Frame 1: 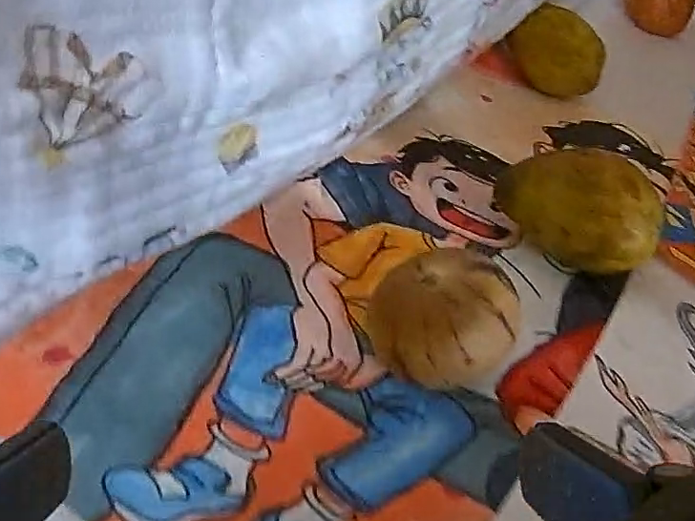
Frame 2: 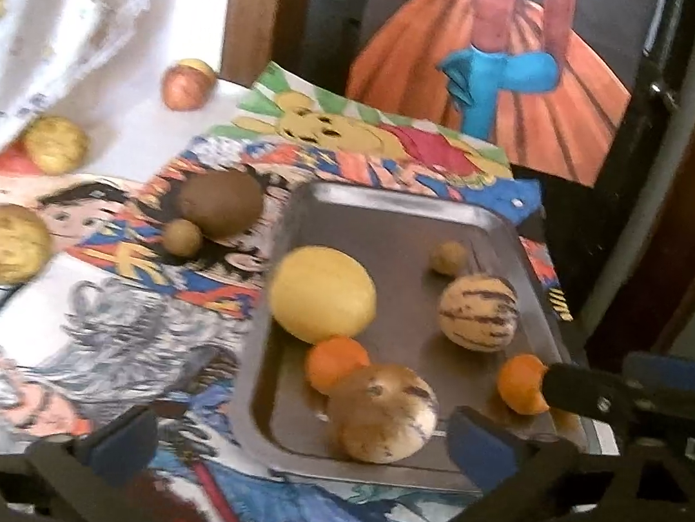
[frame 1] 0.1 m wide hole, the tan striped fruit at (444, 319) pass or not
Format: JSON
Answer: {"result": true}
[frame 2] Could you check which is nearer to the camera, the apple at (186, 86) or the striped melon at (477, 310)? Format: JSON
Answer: {"result": "striped melon"}
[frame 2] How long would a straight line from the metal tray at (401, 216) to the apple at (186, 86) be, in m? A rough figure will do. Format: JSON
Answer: {"result_m": 0.33}
